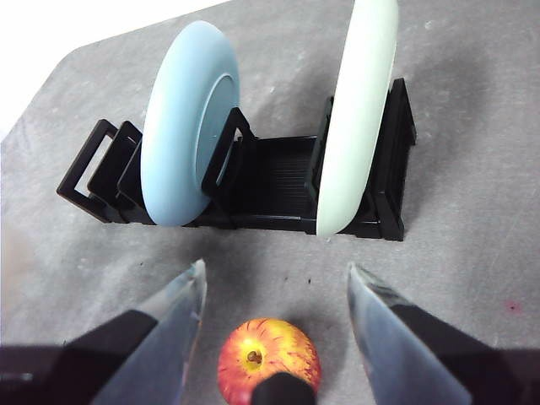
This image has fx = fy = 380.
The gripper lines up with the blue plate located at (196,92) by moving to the left.
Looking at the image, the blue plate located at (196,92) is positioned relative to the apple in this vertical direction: up.
